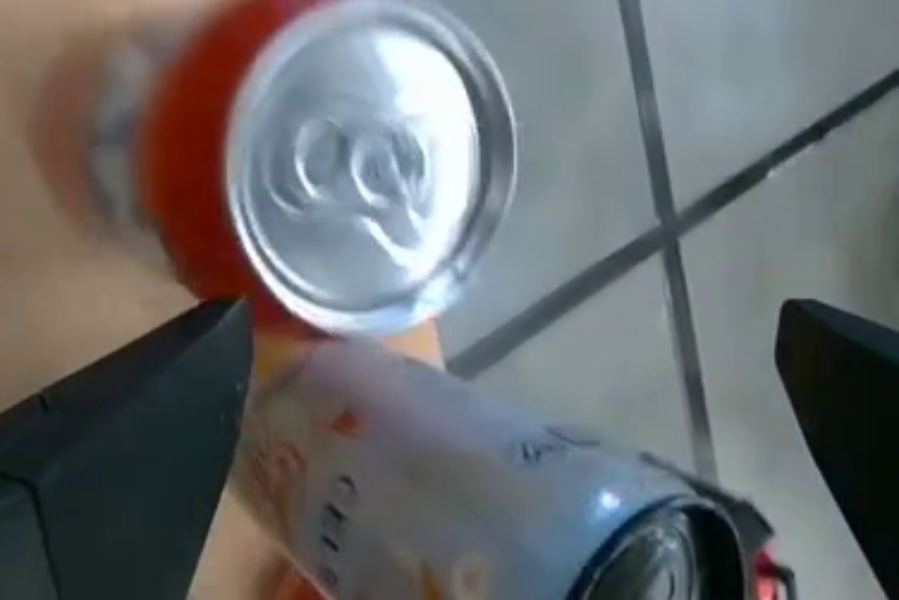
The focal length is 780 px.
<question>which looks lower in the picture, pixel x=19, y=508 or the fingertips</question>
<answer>In the picture, pixel x=19, y=508 appears lower than the fingertips.</answer>
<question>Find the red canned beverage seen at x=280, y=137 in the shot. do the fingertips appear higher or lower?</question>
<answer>The fingertips are lower in the shot.</answer>
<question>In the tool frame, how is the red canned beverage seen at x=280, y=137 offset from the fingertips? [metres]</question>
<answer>Move the gripper 0.037 m left, 0.024 m up and 0.011 m forward.</answer>
